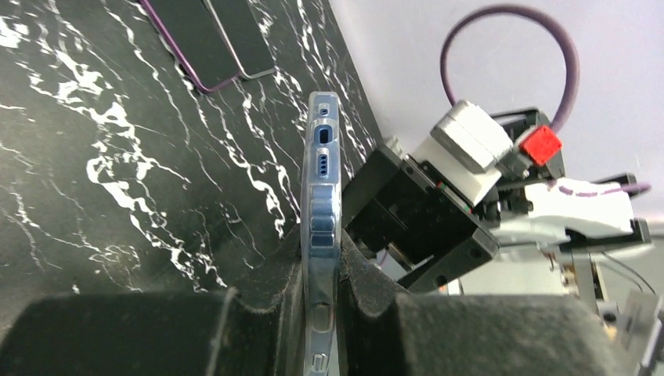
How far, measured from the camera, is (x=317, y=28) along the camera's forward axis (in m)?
0.592

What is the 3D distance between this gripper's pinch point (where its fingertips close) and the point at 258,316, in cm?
10.8

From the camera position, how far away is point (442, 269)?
24.4 centimetres

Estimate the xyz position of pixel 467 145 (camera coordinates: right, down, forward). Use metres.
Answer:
(0.083, -0.027, 0.199)

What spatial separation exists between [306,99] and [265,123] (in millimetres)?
114

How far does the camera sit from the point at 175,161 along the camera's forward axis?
13.11 inches

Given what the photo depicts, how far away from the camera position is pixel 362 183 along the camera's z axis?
25.1cm

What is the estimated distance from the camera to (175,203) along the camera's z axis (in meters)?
0.326

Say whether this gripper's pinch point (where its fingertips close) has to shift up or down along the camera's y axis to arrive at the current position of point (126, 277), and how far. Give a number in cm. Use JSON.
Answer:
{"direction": "down", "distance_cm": 5.4}

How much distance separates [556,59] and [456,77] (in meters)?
0.163

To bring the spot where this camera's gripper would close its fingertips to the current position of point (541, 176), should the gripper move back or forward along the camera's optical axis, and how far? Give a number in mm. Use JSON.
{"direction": "forward", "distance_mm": 111}

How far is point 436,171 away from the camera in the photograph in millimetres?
245

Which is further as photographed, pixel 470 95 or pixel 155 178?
pixel 470 95

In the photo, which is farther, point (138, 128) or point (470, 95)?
point (470, 95)

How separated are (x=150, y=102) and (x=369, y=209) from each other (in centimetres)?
23.1

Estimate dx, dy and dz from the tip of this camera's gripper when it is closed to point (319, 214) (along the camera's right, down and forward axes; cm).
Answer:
(0.0, -1.1, -4.8)

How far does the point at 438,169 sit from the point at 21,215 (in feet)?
0.966

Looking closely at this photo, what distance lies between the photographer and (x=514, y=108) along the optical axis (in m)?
0.636

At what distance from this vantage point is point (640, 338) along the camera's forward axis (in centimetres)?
60.3

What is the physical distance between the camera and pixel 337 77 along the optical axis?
0.620 metres

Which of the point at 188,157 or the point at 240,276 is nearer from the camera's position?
the point at 188,157

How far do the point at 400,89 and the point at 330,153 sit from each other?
0.647 metres

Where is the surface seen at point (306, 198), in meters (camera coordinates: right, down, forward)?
(-0.006, 0.002, 0.104)

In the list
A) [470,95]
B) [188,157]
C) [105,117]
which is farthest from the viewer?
[470,95]

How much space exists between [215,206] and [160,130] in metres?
0.094

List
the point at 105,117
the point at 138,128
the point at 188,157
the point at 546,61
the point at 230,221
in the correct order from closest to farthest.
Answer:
the point at 105,117
the point at 138,128
the point at 188,157
the point at 230,221
the point at 546,61

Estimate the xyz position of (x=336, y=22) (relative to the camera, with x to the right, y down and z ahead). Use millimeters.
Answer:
(20, -326, 650)
